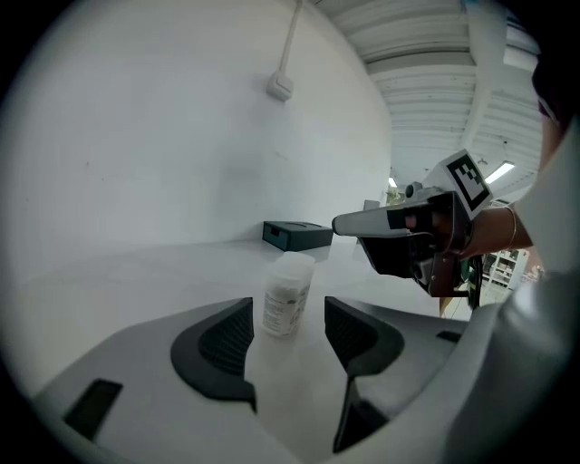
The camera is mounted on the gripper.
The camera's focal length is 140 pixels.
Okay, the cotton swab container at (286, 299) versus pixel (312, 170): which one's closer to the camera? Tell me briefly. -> Looks like the cotton swab container at (286, 299).
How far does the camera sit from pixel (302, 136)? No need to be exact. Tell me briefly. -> About 504 millimetres.
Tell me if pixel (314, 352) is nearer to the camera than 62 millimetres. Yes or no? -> No
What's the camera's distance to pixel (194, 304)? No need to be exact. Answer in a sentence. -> I'd estimate 156 millimetres.
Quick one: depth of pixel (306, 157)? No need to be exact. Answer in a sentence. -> The camera is 549 millimetres from pixel (306, 157).
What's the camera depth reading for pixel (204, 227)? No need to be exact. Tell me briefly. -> Roughly 357 millimetres.
